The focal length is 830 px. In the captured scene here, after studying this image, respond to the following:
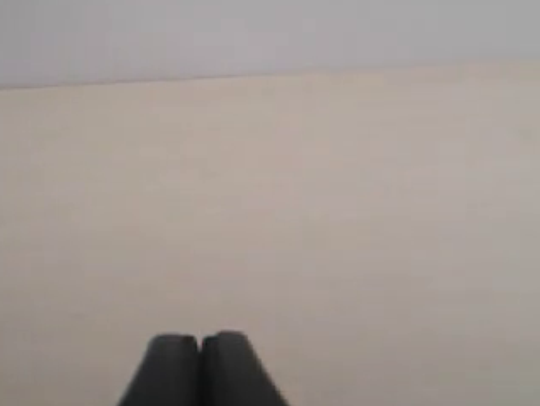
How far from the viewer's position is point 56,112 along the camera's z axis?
2.094 ft

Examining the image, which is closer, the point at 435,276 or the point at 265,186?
the point at 435,276

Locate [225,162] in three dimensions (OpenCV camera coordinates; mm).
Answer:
(-31, -28, 568)

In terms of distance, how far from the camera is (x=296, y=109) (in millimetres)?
635

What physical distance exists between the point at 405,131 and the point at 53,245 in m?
0.261

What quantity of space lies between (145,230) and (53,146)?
0.446 ft

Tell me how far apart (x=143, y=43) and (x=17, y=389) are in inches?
14.13

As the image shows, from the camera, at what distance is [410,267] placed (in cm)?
46.2

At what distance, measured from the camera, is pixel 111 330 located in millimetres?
417

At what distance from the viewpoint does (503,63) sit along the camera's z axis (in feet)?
2.286

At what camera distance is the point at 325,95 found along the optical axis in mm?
654

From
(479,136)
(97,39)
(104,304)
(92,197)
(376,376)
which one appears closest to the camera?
(376,376)

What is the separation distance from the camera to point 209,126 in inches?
24.13

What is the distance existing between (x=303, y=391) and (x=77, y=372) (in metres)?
0.105

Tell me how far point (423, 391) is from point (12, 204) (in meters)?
0.281

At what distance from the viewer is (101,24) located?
657mm

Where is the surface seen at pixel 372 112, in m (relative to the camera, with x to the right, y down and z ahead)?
(0.075, -0.067, 0.626)

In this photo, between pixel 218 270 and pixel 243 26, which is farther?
pixel 243 26

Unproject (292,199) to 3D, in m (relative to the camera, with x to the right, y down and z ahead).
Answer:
(0.014, -0.002, 0.523)

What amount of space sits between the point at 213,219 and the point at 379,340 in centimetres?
13.8

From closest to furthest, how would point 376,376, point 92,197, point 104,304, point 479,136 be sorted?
point 376,376
point 104,304
point 92,197
point 479,136

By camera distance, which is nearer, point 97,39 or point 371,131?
point 371,131

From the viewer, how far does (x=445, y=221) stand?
501 millimetres
